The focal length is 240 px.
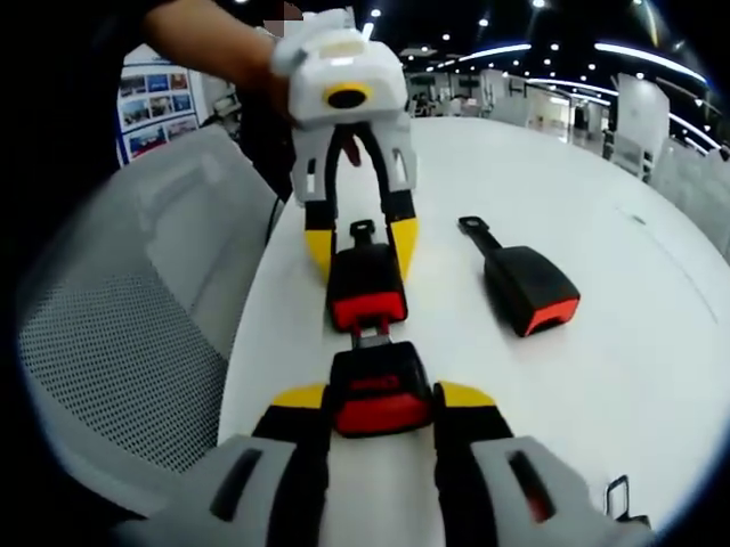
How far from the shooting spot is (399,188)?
6.74 inches

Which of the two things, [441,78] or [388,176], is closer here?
[388,176]

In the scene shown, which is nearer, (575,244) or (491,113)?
(575,244)

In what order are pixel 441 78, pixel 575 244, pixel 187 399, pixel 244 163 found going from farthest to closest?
pixel 441 78
pixel 244 163
pixel 575 244
pixel 187 399

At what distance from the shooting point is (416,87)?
4.62 meters

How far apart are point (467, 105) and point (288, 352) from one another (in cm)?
601.5

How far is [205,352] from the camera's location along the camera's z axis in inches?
6.58

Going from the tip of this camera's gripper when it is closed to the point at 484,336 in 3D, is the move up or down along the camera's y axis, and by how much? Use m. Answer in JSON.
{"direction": "up", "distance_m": 0.023}

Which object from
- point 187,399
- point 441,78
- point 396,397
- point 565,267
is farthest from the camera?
point 441,78

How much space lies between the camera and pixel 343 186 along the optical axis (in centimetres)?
39.1

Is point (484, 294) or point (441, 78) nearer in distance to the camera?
point (484, 294)

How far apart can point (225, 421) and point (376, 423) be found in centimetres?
10.6

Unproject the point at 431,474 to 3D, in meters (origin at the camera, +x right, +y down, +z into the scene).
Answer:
(0.029, 0.097, 0.086)

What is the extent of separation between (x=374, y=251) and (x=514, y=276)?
0.10 metres

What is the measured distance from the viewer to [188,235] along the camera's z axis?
7.49 inches

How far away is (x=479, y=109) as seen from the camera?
407.2 cm

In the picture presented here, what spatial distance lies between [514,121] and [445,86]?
17.144 feet

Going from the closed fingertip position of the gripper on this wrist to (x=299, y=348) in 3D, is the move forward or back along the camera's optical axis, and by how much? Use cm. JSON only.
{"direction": "forward", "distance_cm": 3.3}

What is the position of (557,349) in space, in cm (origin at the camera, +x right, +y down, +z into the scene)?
(12.3, 4.8, 12.1)

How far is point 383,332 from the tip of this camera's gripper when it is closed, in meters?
0.03

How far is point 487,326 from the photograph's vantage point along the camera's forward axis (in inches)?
5.81

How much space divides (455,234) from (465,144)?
526 millimetres

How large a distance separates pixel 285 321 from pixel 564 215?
0.35 m

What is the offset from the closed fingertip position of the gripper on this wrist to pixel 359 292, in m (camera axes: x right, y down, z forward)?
(-0.013, -0.053, 0.023)

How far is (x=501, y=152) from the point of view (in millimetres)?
507

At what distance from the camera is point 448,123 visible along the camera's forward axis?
3.428 feet

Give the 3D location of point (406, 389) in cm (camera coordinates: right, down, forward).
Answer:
(1.5, 5.1, 10.2)
